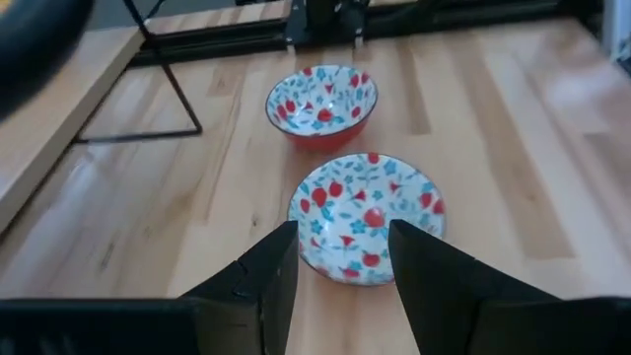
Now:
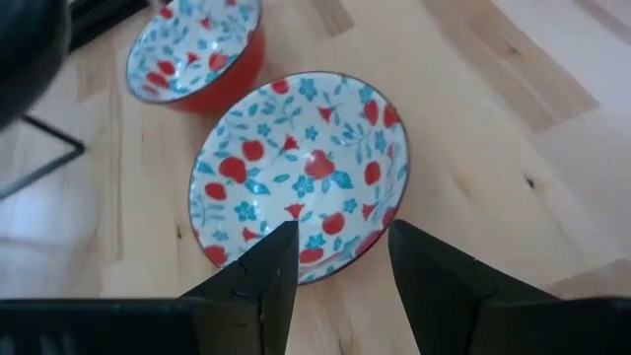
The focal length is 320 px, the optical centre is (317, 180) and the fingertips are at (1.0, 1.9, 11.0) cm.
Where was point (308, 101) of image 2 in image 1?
[386, 174]
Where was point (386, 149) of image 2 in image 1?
[427, 227]
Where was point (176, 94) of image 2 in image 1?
[290, 127]
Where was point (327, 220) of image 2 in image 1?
[367, 256]
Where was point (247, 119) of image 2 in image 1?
[342, 169]
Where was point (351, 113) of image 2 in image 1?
[411, 194]
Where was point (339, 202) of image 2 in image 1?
[380, 248]
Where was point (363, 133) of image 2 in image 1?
[413, 210]
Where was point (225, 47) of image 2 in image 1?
[333, 108]
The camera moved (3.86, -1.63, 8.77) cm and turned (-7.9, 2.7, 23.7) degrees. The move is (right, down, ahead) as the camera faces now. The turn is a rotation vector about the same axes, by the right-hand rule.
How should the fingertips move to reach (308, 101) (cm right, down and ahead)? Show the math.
Match in image 1: (386, 174)
Lens distortion: small
Without the rotation = (386, 174) rotated by (7.9, -2.7, -23.7) degrees = (355, 106)
Disparity in x = 355 - 308 = 47 px
Pixels from centre = 355 - 317 = 38 px
Depth = (focal length * move right - pixels from centre * move ahead) / disparity = (320 * 3.86 - 38 * 8.77) / 47 = (1235.2 - 333.26) / 47 = 901.94 / 47 = 19.2 cm
Right of the camera = (x - centre x) * depth / focal length = (308 - 317) * 19.2 / 320 = -0.5 cm
Down from the camera = (y - centre y) * depth / focal length = (101 - 180) * 19.2 / 320 = -4.7 cm
Offset = (right, down, depth) - fingertips = (-0.5, -4.7, 19.2) - (1.0, 1.9, 11.0) = (-1.5, -6.6, 8.2) cm
Between the fingers? no
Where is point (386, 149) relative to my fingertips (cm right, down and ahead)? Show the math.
Match in image 1: (427, 227)
Lens distortion: small
Without the rotation = (427, 227) rotated by (7.9, -2.7, -23.7) degrees = (411, 139)
Disparity in x = 411 - 386 = 25 px
Pixels from centre = 411 - 317 = 94 px
Depth = (focal length * move right - pixels from centre * move ahead) / disparity = (320 * 3.86 - 94 * 8.77) / 25 = (1235.2 - 824.38) / 25 = 410.82 / 25 = 16.4 cm
Right of the camera = (x - centre x) * depth / focal length = (386 - 317) * 16.4 / 320 = 3.5 cm
Down from the camera = (y - centre y) * depth / focal length = (149 - 180) * 16.4 / 320 = -1.6 cm
Offset = (right, down, depth) - fingertips = (3.5, -1.6, 16.4) - (1.0, 1.9, 11.0) = (2.5, -3.5, 5.4) cm
Between the fingers? no
